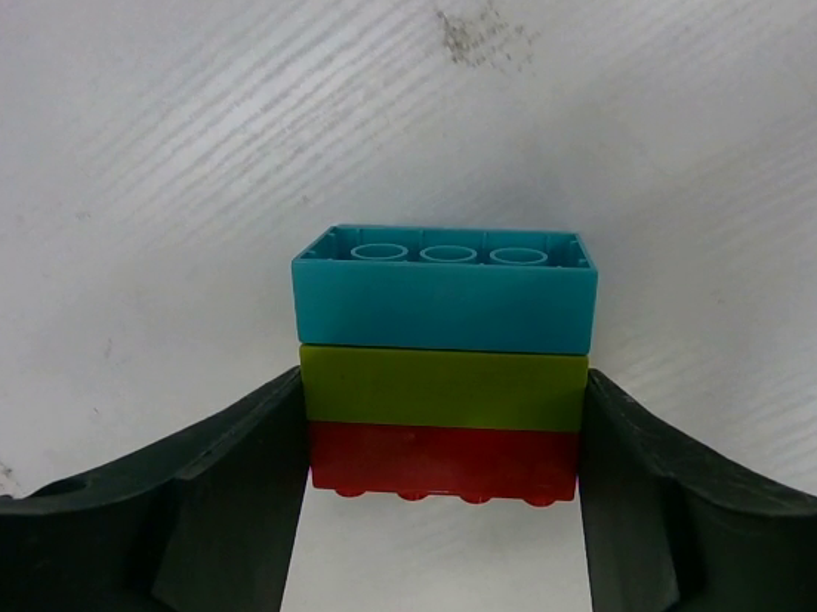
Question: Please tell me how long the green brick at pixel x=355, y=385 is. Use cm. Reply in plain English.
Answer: Probably 6.1 centimetres.

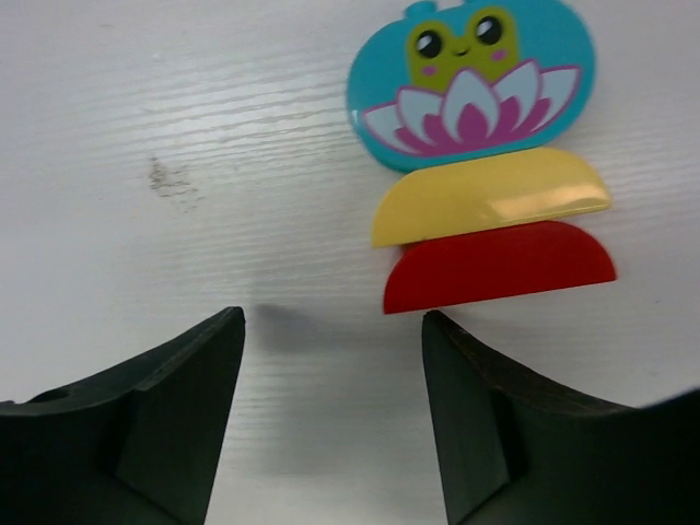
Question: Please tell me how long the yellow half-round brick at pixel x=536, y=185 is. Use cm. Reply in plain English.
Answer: Probably 5.7 centimetres.

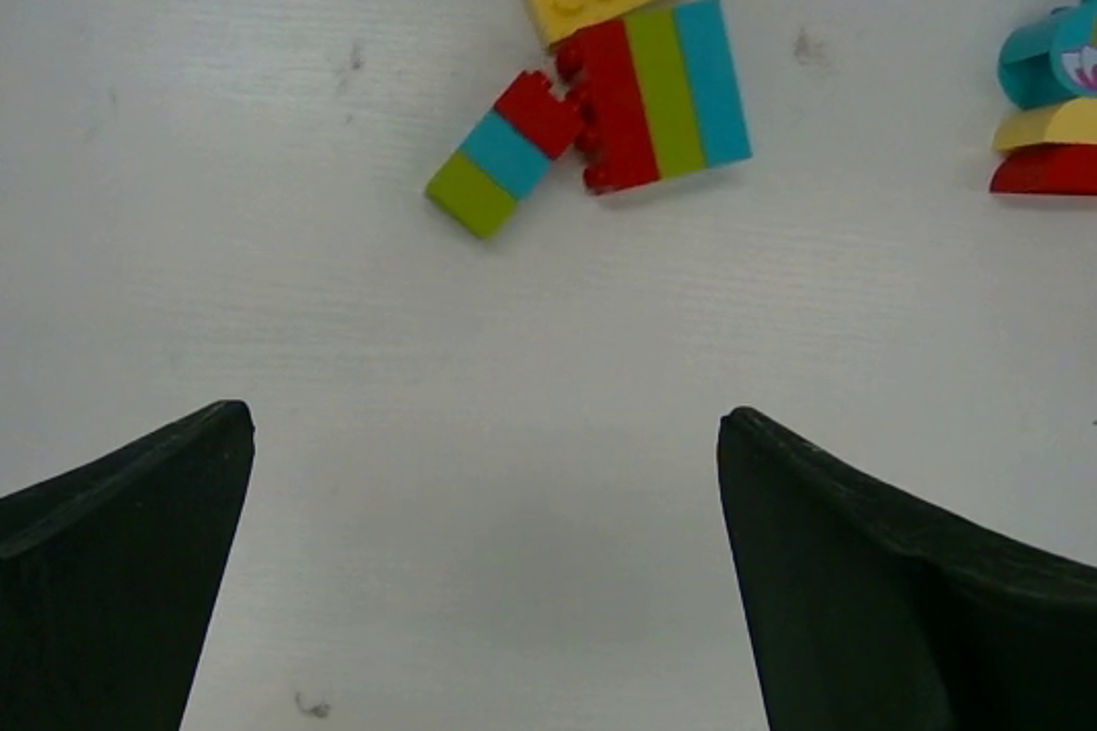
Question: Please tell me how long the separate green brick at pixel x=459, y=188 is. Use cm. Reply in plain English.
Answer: Probably 3.0 centimetres.

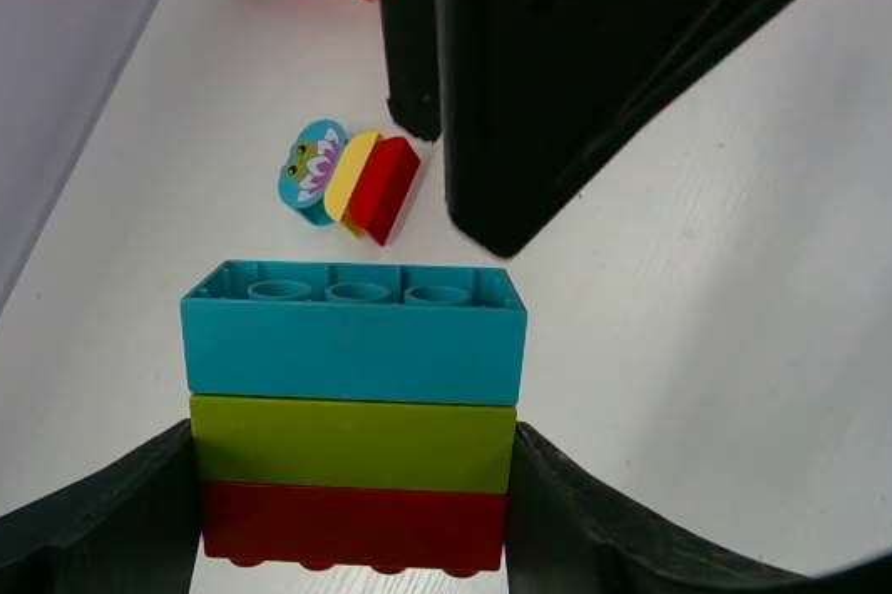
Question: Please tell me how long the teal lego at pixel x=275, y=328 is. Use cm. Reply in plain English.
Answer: Probably 6.2 centimetres.

